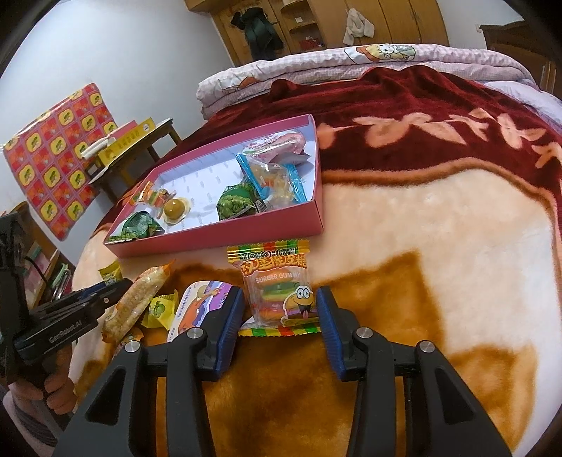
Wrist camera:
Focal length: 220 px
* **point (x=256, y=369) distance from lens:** 108 mm
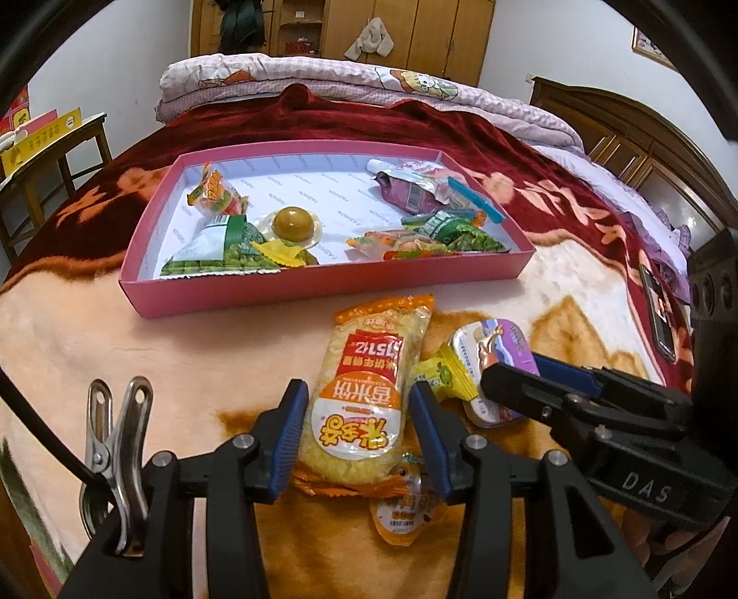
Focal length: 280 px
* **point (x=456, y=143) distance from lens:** 485 mm
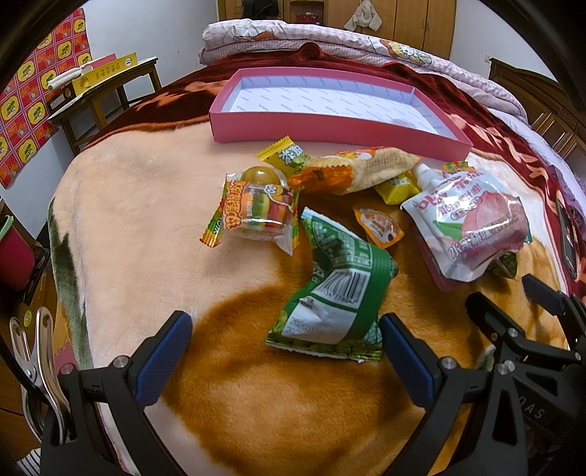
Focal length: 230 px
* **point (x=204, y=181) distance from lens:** 163 mm
